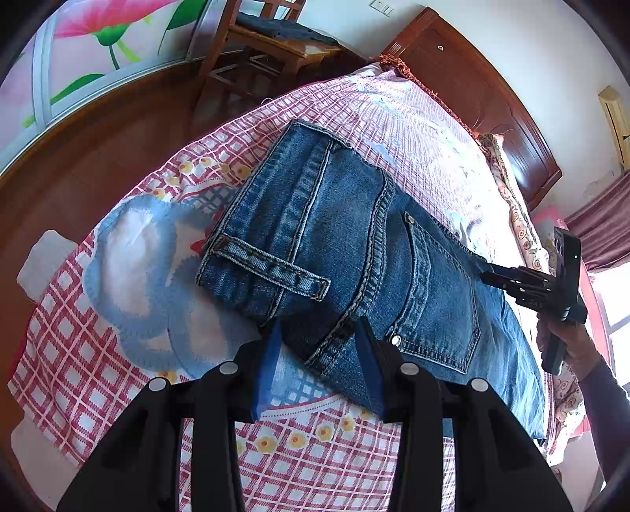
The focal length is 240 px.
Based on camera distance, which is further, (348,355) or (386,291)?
(386,291)

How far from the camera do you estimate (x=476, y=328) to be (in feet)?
0.664

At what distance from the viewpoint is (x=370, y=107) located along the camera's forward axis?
0.386 m

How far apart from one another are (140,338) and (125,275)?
3.1 centimetres

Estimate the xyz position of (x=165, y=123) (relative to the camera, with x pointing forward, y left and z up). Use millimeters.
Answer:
(708, 586, 561)

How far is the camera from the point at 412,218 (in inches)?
7.97

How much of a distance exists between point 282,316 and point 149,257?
0.242 feet

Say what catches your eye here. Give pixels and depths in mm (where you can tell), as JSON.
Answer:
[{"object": "dark wooden headboard", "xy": [472, 86], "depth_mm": 1067}, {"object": "wooden chair", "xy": [275, 43]}]

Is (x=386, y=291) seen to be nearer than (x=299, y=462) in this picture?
No

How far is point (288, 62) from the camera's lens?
1.913 ft

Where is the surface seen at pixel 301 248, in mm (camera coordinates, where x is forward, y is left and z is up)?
(129, 6, 8)

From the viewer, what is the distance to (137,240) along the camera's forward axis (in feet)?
0.320

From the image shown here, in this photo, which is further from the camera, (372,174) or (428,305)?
(372,174)

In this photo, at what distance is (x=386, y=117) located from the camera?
41.1 centimetres

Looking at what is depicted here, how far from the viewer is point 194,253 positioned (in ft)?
0.379

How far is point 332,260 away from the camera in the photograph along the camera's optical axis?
134mm

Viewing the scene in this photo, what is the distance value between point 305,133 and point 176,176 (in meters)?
0.109

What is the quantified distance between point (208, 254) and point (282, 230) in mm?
42
